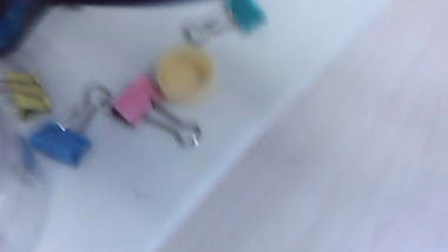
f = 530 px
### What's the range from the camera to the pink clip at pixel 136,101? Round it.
29 cm.

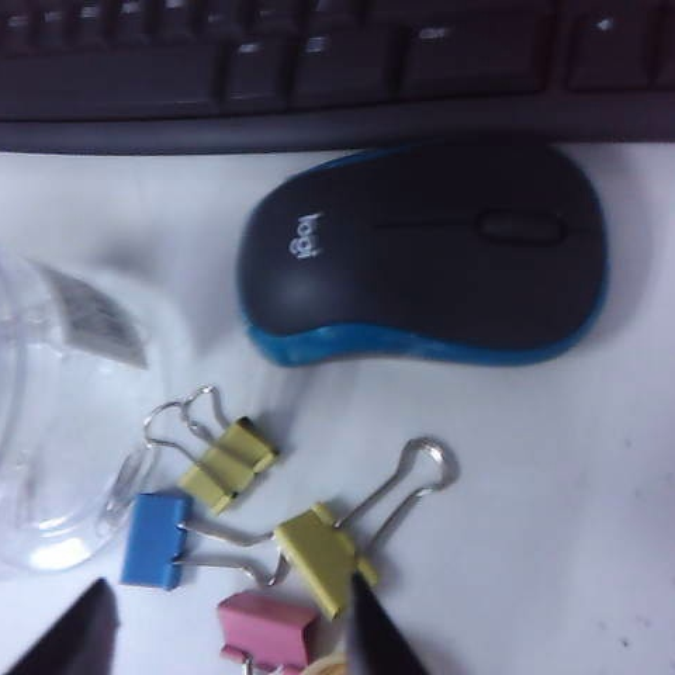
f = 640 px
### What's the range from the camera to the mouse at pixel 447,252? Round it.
15 cm.

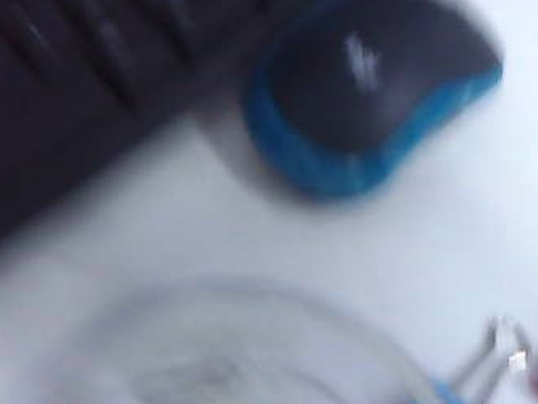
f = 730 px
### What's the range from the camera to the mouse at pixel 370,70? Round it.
21 cm.

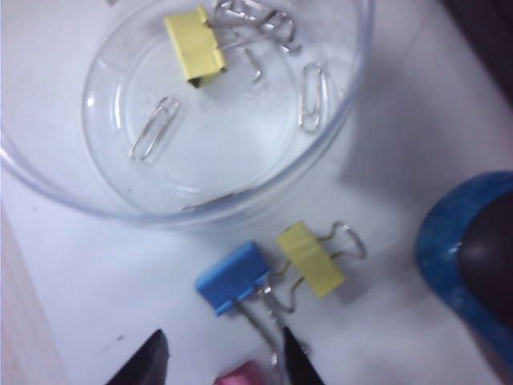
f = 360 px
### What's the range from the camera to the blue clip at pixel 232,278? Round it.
13 cm.

